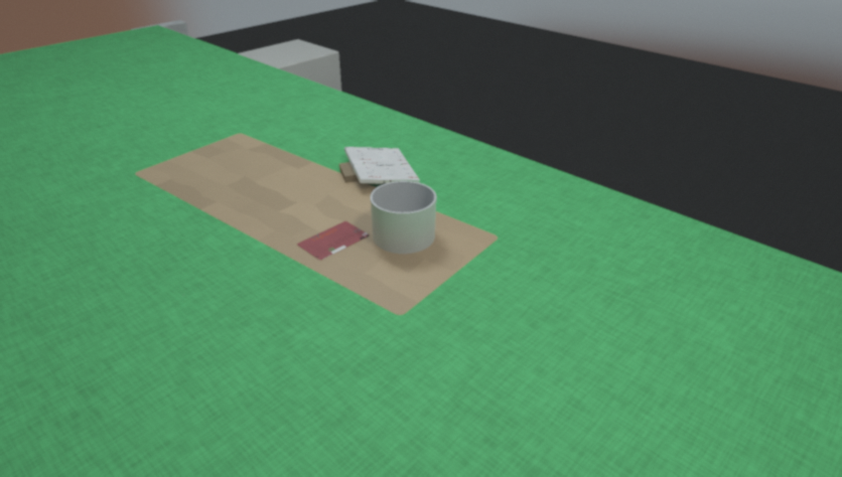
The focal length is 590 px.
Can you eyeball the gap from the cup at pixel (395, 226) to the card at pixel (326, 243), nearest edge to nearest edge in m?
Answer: 0.005
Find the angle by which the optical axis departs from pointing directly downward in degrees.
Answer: 57
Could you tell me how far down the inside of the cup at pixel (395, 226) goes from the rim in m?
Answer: 0.057
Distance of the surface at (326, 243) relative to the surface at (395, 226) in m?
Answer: 0.107
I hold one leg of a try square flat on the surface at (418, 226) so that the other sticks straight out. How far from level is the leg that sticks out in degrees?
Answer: 1
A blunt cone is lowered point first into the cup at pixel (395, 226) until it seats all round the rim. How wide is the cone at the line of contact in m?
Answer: 0.083
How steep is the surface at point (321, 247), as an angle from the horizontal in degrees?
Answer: 0
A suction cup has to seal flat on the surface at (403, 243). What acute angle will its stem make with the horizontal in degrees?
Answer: 1
